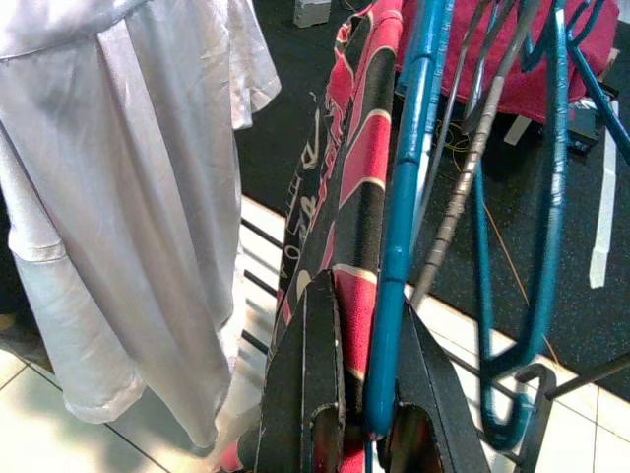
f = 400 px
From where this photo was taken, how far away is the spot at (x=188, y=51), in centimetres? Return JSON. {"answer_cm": 36.7}
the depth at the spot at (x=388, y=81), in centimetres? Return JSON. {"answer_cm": 10.6}
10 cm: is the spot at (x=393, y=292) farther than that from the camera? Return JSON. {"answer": false}
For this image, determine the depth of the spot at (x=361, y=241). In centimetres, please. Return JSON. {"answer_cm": 8.4}
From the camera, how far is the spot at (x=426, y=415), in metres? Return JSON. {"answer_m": 0.064}
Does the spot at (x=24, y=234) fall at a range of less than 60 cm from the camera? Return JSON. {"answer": true}
